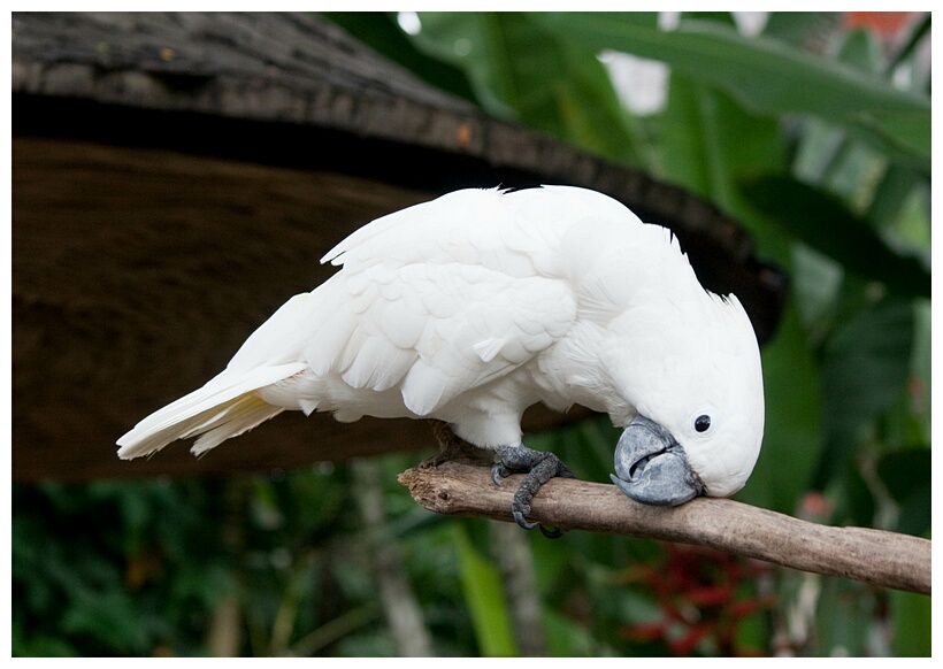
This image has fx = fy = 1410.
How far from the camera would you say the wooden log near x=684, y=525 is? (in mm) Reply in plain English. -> Measured from the camera, the wooden log near x=684, y=525 is 922 mm away.
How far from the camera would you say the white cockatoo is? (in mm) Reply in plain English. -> Measured from the camera, the white cockatoo is 978 mm away.
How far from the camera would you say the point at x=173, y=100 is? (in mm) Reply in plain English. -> Measured from the camera, the point at x=173, y=100 is 1155 mm away.
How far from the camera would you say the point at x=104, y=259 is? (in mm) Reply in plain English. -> Measured from the camera, the point at x=104, y=259 is 1414 mm away.
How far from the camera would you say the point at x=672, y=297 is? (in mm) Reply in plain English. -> Measured from the camera, the point at x=672, y=297 is 958 mm away.
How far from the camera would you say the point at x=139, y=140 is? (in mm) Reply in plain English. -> Measured from the camera, the point at x=139, y=140 is 1215 mm away.
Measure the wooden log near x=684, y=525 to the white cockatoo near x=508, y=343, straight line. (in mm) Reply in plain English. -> The white cockatoo near x=508, y=343 lies at a distance from the wooden log near x=684, y=525 of about 174 mm.
